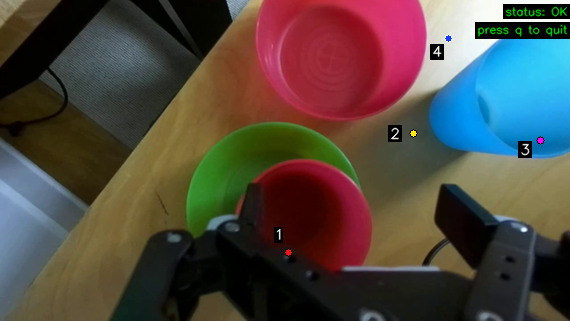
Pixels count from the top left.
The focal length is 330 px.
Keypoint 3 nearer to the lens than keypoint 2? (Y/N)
Y
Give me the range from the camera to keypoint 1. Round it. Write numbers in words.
nine centimetres
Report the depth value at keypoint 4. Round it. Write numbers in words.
twenty-seven centimetres
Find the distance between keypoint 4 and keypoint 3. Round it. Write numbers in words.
eleven centimetres
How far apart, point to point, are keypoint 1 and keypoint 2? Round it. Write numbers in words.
twenty-one centimetres
